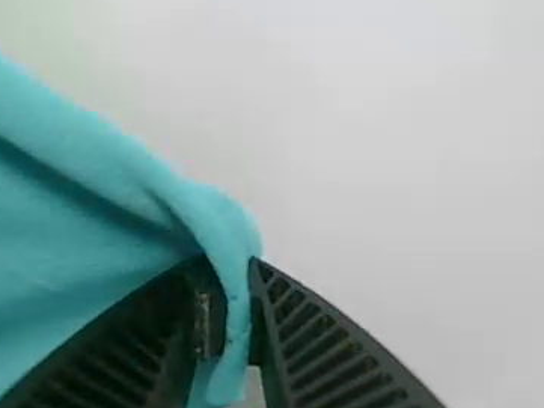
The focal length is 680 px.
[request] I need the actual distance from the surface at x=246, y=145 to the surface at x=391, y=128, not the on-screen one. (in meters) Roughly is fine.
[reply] Approximately 0.11 m.
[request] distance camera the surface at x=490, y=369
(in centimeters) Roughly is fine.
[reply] Estimated at 56 cm.
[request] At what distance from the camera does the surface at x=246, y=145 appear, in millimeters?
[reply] Maybe 503 mm.
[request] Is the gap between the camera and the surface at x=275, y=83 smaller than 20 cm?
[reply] No
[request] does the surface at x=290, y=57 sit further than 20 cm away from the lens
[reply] Yes
